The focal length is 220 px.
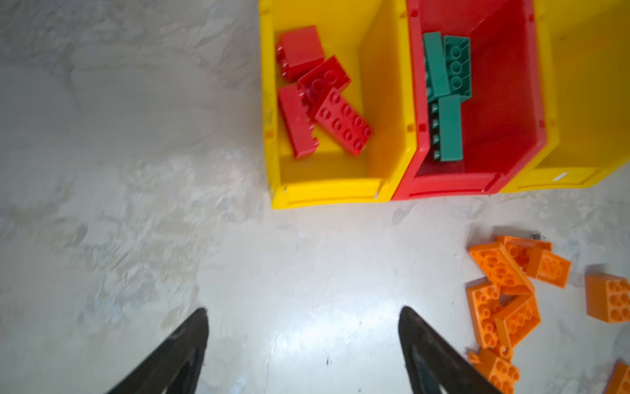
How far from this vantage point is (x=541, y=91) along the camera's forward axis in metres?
0.194

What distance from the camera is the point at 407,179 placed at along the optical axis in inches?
7.90

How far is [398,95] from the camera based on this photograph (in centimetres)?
18.5

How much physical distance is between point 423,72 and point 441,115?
7.3 cm

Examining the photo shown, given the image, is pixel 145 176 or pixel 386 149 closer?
pixel 386 149

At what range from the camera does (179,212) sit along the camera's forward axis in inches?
9.11

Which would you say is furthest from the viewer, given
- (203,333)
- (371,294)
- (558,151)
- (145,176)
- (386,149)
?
(558,151)

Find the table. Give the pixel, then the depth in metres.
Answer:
[327,336], 0.243 metres

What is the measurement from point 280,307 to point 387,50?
26.0 cm

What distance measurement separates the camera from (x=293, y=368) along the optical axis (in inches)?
9.38

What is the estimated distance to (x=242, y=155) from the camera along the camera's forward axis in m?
0.240

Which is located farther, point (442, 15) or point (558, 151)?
point (558, 151)

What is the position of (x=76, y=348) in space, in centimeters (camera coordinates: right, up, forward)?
(-22.2, -14.7, 21.7)

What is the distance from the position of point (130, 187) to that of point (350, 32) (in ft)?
0.898

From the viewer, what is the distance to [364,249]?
0.251 metres

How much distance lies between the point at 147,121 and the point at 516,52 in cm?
36.7

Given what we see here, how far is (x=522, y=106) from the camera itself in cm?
20.3

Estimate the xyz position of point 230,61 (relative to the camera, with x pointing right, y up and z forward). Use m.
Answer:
(-0.079, 0.131, 0.242)
